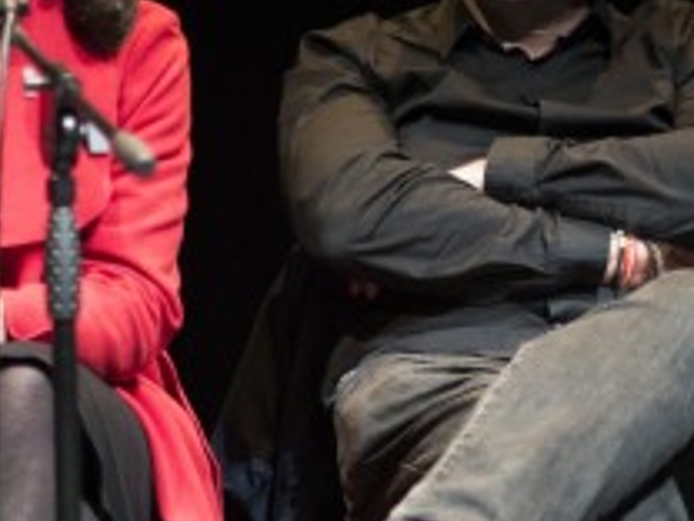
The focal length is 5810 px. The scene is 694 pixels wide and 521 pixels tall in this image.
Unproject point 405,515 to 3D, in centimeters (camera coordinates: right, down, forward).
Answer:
(6, 26, 598)

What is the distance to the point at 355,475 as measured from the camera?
695cm

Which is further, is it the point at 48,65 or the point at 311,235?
the point at 311,235

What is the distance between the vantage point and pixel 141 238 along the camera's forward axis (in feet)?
23.1

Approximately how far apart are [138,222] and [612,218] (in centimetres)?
60

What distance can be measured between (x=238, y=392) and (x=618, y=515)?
1.21 m

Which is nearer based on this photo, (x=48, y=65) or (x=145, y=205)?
(x=48, y=65)

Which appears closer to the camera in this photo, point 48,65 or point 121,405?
point 48,65

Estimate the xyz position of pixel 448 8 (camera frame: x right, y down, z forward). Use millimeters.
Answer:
(137, -340, 7855)

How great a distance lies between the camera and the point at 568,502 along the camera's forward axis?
6.07 m

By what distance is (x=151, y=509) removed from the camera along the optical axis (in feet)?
21.9

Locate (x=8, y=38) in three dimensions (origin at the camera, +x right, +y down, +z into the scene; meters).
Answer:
(-0.32, -0.21, 5.52)

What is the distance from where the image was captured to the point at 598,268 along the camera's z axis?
7.17 meters

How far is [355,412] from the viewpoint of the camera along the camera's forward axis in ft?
22.7

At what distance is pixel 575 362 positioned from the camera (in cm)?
632

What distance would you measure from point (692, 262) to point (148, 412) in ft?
3.00

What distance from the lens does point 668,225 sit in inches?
285

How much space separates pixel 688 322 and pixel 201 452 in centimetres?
72

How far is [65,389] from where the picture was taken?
5395 mm

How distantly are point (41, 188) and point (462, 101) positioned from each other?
0.81m

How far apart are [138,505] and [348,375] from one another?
0.69m
